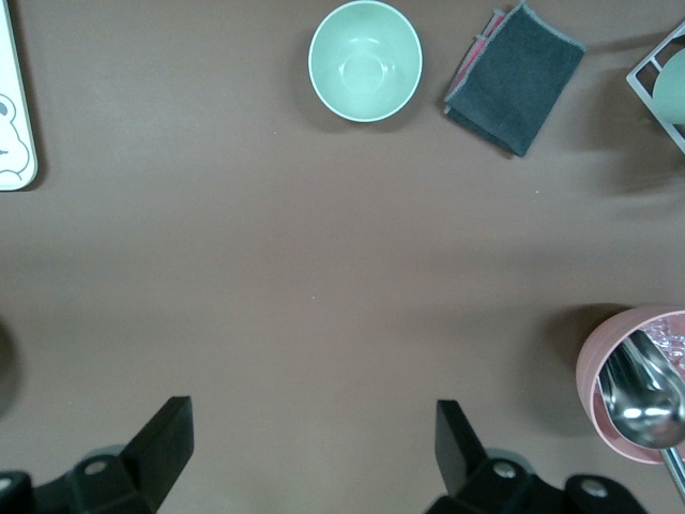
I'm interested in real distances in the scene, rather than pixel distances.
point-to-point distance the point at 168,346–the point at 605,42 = 648 mm
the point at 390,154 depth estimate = 495 mm
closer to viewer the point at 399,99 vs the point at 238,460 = the point at 399,99
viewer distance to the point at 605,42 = 471 mm
